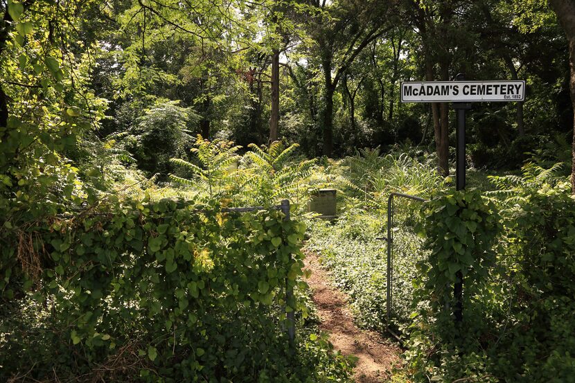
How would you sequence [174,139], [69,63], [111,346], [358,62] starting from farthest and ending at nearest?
[358,62]
[174,139]
[69,63]
[111,346]

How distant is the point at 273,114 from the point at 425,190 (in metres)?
8.90

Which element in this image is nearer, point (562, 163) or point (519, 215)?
point (519, 215)

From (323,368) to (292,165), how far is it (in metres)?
7.31

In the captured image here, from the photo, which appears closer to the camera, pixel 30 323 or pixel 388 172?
pixel 30 323

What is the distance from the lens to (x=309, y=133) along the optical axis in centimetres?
2747

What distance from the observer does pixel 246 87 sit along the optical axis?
10445mm

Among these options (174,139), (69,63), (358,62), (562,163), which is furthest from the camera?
(358,62)

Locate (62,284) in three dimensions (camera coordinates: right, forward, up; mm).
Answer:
(-1624, 2877, -671)

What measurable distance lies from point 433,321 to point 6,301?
3.63m

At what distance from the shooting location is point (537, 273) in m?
3.45

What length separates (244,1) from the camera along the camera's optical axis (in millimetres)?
5902

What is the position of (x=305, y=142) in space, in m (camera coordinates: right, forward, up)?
(1.23, 27.78, 3.43)

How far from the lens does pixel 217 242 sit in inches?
124

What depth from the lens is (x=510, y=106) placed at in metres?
22.6

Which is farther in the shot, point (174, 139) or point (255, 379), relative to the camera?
point (174, 139)

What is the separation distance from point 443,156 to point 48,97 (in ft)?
41.0

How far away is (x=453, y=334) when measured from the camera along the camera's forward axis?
3412 mm

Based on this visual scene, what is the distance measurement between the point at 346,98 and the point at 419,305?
28.8 metres

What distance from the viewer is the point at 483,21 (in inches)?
636

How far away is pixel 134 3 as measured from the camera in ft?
20.3

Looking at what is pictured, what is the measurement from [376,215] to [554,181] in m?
3.64

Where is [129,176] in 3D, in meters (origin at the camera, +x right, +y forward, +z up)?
(-4.57, 11.48, 0.44)
